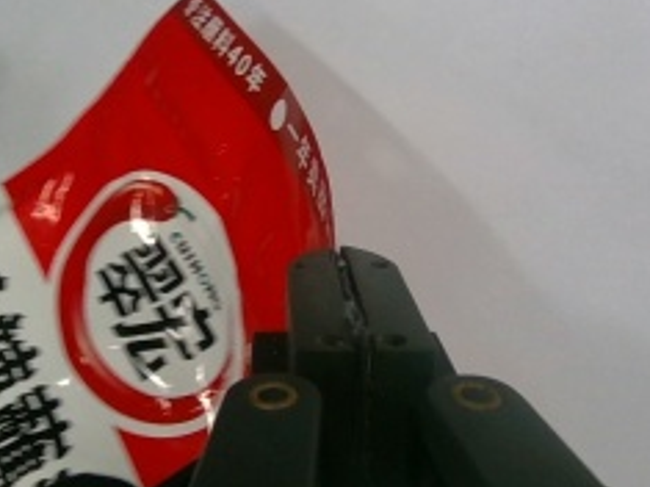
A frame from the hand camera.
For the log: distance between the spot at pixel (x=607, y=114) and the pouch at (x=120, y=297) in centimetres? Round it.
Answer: 15
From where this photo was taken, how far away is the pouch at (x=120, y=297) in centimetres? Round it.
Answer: 17
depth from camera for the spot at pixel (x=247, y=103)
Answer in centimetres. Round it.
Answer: 19
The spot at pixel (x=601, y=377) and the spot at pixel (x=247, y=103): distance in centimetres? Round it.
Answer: 12
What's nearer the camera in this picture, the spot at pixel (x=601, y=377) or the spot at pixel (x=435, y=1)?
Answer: spot at pixel (x=601, y=377)
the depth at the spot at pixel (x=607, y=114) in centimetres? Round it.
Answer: 18
